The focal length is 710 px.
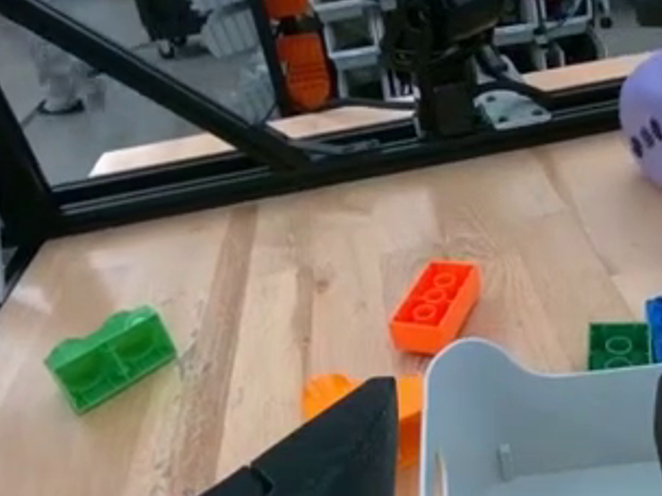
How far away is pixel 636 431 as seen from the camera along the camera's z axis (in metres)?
0.28

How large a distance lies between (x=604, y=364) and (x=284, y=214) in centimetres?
32.3

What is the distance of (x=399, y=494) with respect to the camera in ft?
1.03

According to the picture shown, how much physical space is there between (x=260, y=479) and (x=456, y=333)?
12.91 inches

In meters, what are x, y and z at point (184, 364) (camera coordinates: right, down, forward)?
(-0.086, 0.071, 0.443)

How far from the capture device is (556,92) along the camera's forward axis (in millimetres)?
627

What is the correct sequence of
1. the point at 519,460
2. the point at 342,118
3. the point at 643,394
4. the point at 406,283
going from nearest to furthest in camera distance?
the point at 643,394
the point at 519,460
the point at 406,283
the point at 342,118

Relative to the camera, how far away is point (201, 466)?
364 millimetres

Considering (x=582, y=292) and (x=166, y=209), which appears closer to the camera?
(x=582, y=292)

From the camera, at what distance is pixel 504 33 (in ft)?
6.97

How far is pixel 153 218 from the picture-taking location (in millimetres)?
629

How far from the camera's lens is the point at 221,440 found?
0.38 m

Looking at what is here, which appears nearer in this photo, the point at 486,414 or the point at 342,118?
the point at 486,414

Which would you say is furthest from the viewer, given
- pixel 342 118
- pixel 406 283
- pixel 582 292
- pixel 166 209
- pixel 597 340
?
pixel 342 118

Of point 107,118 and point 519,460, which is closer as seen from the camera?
point 519,460

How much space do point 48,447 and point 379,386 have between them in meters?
0.35

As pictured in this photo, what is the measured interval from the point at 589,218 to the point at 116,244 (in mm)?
374

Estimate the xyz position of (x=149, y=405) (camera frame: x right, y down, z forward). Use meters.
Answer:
(-0.100, 0.090, 0.416)

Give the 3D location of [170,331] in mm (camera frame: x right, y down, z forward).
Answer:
(-100, 55, 477)

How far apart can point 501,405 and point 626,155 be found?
13.44 inches

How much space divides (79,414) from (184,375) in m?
0.06

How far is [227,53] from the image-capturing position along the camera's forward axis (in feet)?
8.78

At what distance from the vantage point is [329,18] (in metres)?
2.51
